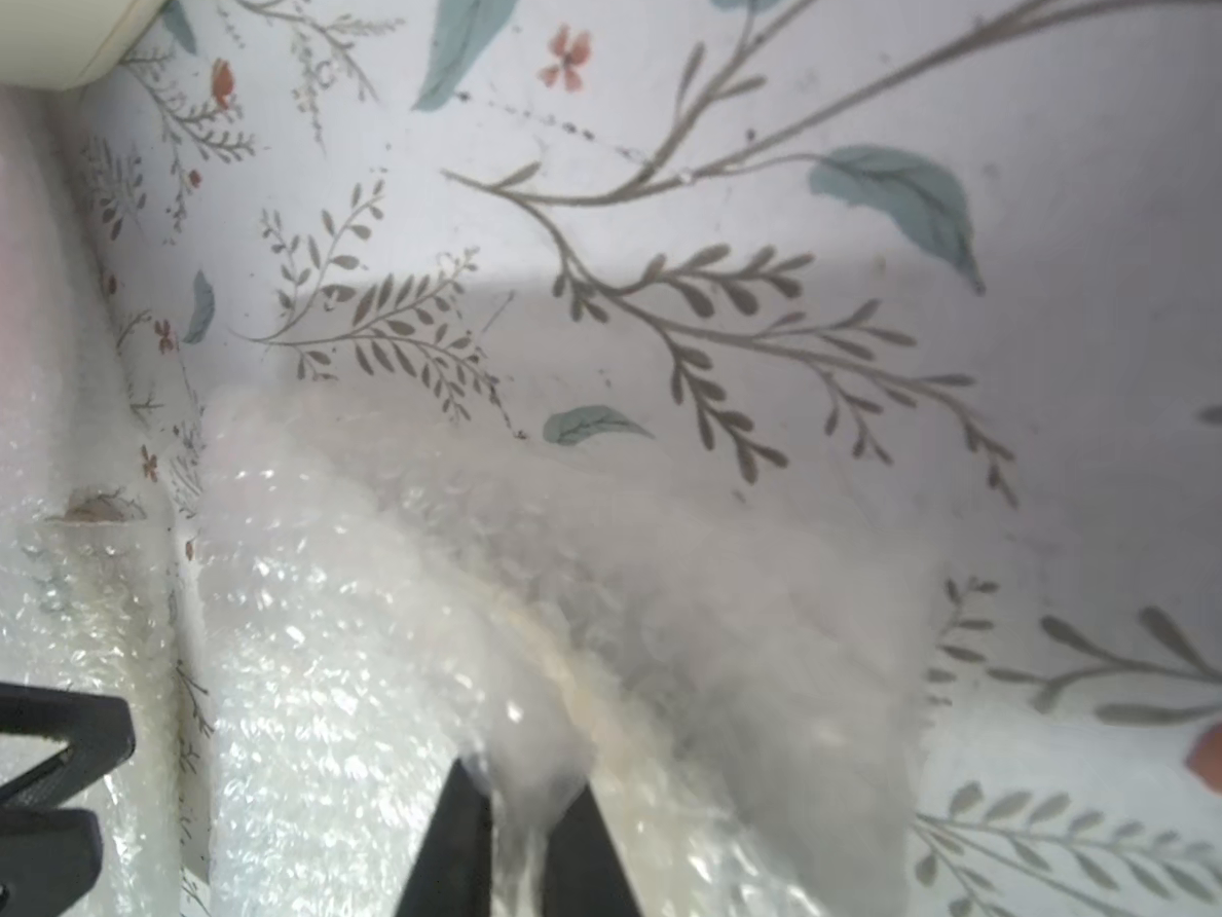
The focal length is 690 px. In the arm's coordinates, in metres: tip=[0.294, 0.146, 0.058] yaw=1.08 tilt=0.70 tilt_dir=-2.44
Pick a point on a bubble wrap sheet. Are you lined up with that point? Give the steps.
Bubble wrap sheet: pixel (40, 529)
Going straight down, the gripper lands at: (682, 641)
Gap right in the image ≈ -0.235 m
Gap up in the image ≈ -0.028 m, after correcting for the viewing angle (in raw pixels, the point is above the landing spot)
Image right, in the arm's axes = (cos(yaw), sin(yaw)) = (cos(1.08), sin(1.08)) = (0.471, 0.882)
Image up, in the arm's axes = (-sin(yaw), cos(yaw)) = (-0.882, 0.471)
Move = gap right * image right + gap up * image up = -0.235 * (0.471, 0.882) + (-0.028) * (-0.882, 0.471) = (-0.086, -0.220) m
New position = tip + move = (0.294, 0.146) + (-0.086, -0.220) = (0.208, -0.074) m
Distance to move = sqrt((-0.086)^2 + (-0.220)^2) = 0.236 m
Lined up (within 0.02 m)? 0.236 >= 0.02, so no
